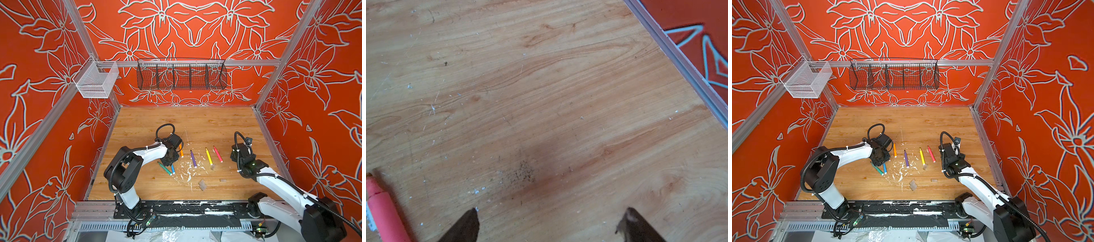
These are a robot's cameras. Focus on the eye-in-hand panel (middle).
where's the pink-red pen seen at (388, 228) from the tool tip, lateral vertical and depth
Measure in cm. No need to be exact. Don't use digits. Answer: Left by thirteen centimetres, then down by six centimetres, then forward by four centimetres
Please find the distance between the metal rail seen at (697, 77) and the gripper's fingertips. Measure in cm. No need to be exact. Don't use digits. Answer: Thirty-four centimetres
